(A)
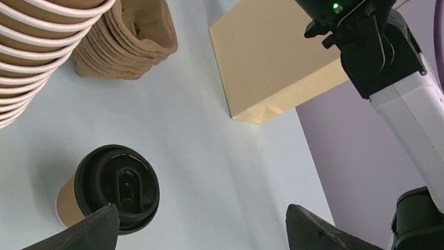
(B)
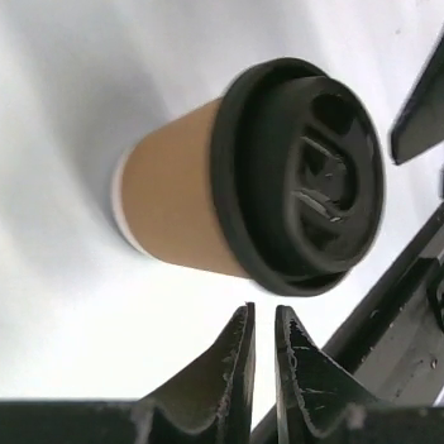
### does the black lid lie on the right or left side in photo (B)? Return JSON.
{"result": "right"}

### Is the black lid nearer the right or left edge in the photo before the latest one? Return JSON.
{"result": "left"}

